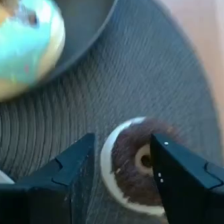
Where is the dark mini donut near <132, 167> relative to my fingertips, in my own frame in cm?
Right 0.7 centimeters; down 1.2 centimeters; back 0.4 centimeters
